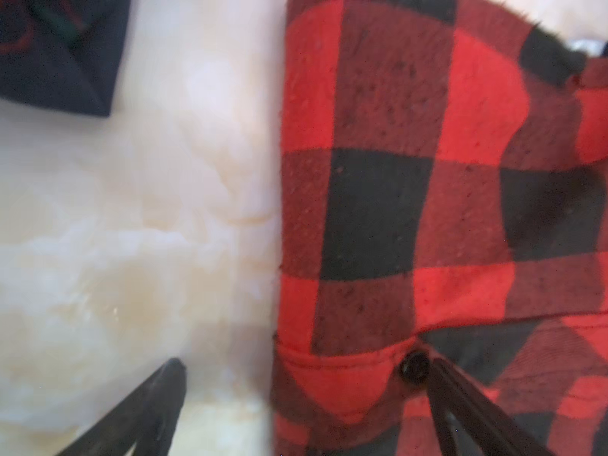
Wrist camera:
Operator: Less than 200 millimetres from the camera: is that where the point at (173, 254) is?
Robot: Yes.
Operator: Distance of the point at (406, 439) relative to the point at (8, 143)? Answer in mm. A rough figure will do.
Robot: 164
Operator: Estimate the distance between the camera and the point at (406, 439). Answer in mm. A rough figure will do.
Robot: 101
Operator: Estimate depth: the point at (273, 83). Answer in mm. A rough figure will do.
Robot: 92
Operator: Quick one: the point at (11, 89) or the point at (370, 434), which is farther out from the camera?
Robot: point at (370, 434)
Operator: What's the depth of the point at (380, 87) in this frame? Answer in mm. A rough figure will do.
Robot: 81
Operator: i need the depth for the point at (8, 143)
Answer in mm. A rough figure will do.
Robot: 73
